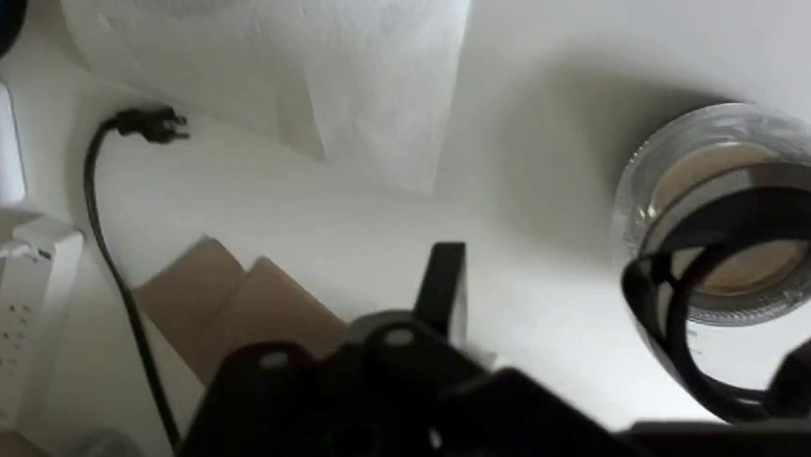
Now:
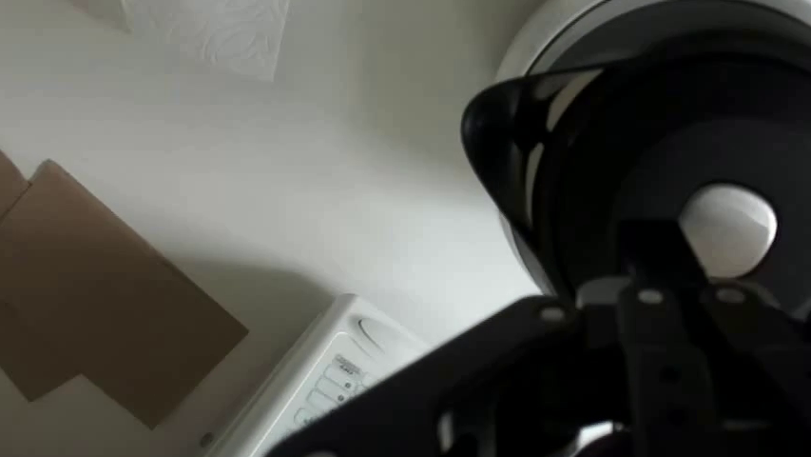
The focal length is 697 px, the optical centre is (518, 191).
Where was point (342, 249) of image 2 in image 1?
[487, 318]
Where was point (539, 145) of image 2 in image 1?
[667, 283]
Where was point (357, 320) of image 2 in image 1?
hidden
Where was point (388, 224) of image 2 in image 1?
[522, 298]
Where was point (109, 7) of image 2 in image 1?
[312, 145]
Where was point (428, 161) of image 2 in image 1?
[554, 248]
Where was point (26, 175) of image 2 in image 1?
[245, 268]
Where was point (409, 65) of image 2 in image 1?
[537, 178]
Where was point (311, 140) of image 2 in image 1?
[462, 236]
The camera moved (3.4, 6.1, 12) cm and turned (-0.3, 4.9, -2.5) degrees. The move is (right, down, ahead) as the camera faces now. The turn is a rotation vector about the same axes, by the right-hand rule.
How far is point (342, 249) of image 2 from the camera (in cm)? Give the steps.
Match in image 1: (487, 318)
Lens distortion: small
With the camera's turn undone = (487, 318) rotated by (0.3, -4.9, 2.5) degrees = (421, 312)
Shift in x = 421 − 342 = 79 px
Pixels from centre = 421 − 518 = -97 px
Depth = (focal length × move right − pixels from centre × move ahead) ÷ shift = (697 × 3.4 − (-97) × 12) ÷ 79 = (2369.8 − (-1164)) ÷ 79 = 3533.8 ÷ 79 = 44.7 cm
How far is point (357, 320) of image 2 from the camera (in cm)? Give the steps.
Match in image 1: hidden, so can't triangulate
Estimated depth ≈ 39.1 cm
